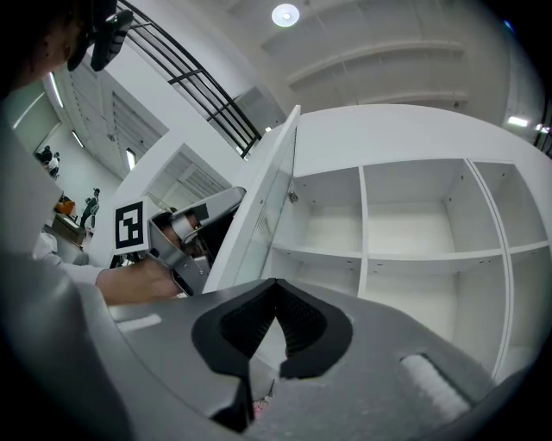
Query: From where this photo was taken, how far away is the spot at [285, 274]?
Result: 47.5 centimeters.
Query: Seen from the camera, which is farther off, the spot at [195, 180] or the spot at [361, 227]?
Result: The spot at [195, 180].
Query: Could you check which is nearer to the camera, the spot at [196, 195] or the spot at [339, 138]?
Result: The spot at [339, 138].
Query: camera distance: the spot at [342, 158] less than the spot at [203, 216]?
Result: No.
Query: If you stretched a string from the spot at [196, 195] straight to the spot at [339, 138], how long would it be?
Result: 279.7 centimeters.
